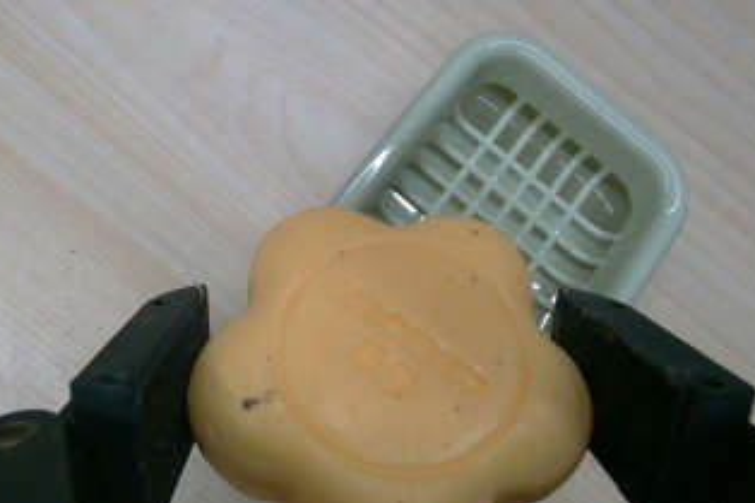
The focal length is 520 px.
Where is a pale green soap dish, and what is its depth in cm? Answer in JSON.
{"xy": [508, 150], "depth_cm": 17.1}
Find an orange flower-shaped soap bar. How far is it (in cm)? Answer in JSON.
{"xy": [388, 398], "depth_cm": 6.7}
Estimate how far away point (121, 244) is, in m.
0.166
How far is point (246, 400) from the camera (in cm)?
6.7
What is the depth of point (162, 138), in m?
0.171
